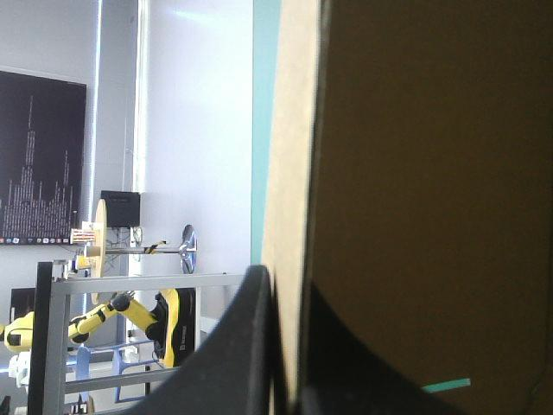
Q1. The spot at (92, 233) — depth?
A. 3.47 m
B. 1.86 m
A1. A

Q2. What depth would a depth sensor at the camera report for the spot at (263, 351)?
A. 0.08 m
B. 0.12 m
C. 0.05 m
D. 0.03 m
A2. A

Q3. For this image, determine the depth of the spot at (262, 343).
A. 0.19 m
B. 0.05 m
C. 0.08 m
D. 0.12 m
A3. C

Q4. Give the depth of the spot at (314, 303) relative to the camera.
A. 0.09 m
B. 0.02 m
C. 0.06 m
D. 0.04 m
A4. A

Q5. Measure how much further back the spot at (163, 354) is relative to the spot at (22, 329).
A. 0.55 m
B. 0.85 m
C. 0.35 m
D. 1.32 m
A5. A

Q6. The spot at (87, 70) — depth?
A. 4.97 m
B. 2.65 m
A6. A

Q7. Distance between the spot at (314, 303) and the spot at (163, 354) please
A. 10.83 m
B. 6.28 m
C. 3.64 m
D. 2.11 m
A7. C

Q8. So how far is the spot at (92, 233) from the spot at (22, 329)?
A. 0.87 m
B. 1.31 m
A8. A

